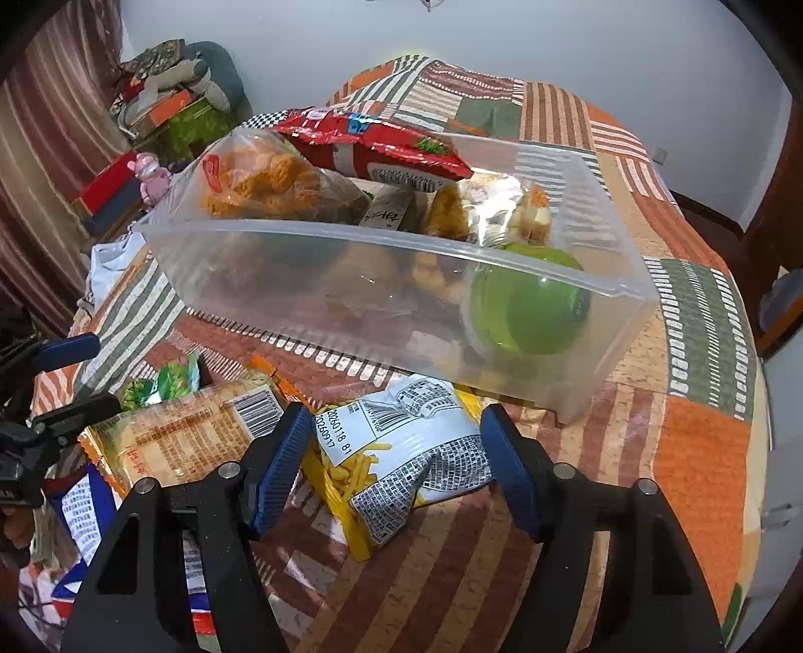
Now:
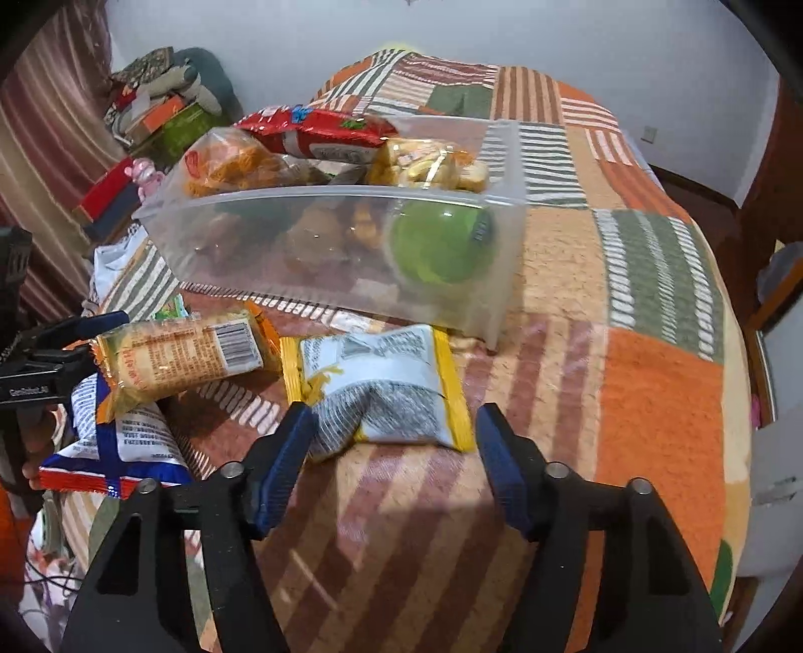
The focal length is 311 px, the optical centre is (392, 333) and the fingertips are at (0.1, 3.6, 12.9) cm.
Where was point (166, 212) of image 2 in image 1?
[178, 231]
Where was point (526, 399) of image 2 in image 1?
[590, 472]
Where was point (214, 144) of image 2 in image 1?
[239, 149]
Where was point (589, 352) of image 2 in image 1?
[649, 422]
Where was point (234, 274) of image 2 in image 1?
[256, 308]
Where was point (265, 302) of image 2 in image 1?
[298, 349]
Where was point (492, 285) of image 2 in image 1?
[583, 363]
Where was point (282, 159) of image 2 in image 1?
[322, 174]
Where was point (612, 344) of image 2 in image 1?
[669, 414]
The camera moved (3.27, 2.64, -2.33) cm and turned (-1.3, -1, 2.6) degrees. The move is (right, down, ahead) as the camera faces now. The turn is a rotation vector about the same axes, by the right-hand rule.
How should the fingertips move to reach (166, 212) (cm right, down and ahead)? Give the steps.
Match in image 1: (178, 231)
Lens distortion: too large to triangulate
Depth by eye ≈ 14.1 cm
Right of the camera ≈ -13.7 cm
Down from the camera ≈ -7.4 cm
Offset = (right, down, depth) - fingertips = (-13.7, -7.4, 14.1) - (0.1, 3.6, 12.9) = (-13.8, -11.0, 1.2) cm
Is that point where the fingertips would close? no
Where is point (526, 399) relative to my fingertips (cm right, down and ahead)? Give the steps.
Match in image 1: (590, 472)
Lens distortion: too large to triangulate
Depth by eye ≈ 13.1 cm
Right of the camera ≈ 6.2 cm
Down from the camera ≈ 3.0 cm
Offset = (right, down, depth) - fingertips = (6.2, 3.0, 13.1) - (0.1, 3.6, 12.9) = (6.1, -0.6, 0.2) cm
Is that point where the fingertips would close? no
